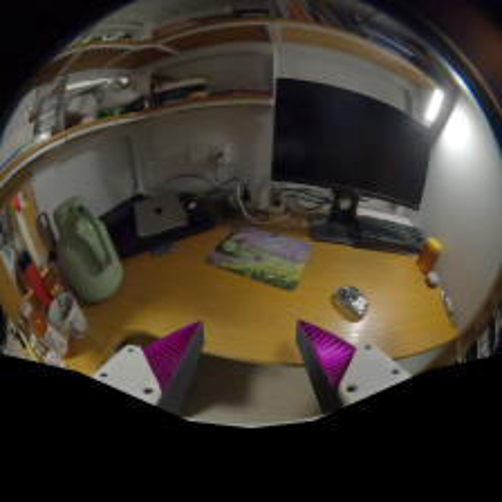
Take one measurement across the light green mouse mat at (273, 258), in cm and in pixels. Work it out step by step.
Actual size ≈ 26.2 cm
Endpoints: (222, 241), (303, 268)
Size in pixels = sqrt((303 - 222)^2 + (268 - 241)^2) = 85 px
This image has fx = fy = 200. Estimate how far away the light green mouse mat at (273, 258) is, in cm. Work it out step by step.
Depth = focal length * actual size / size in pixels = 200 * 26.2 / 85 = 61.6 cm
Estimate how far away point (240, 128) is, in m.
0.697
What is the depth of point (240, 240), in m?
0.628
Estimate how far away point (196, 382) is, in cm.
93.3
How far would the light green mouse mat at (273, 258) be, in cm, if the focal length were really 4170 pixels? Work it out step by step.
Depth = focal length * actual size / size in pixels = 4170 * 26.2 / 85 = 1285.3 cm
